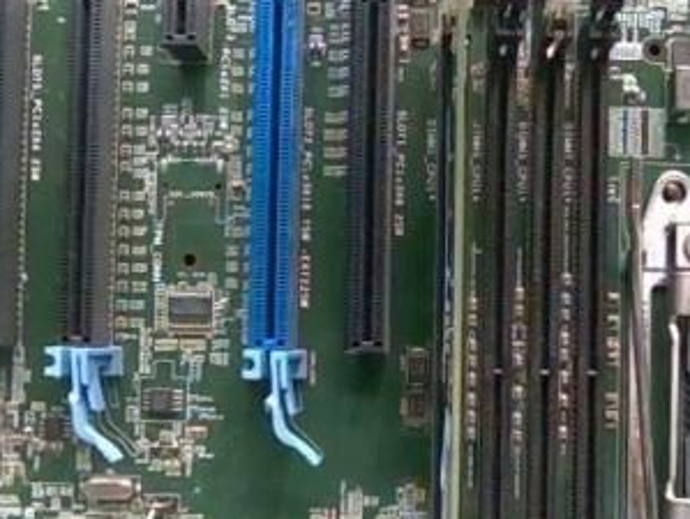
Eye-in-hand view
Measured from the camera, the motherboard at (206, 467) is 20.2 centimetres away.
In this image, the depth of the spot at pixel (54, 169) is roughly 21.2 centimetres.
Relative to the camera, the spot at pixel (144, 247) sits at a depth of 20.9 centimetres.
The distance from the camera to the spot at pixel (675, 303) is 19.1 centimetres.
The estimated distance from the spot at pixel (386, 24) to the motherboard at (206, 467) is 10.5 centimetres.
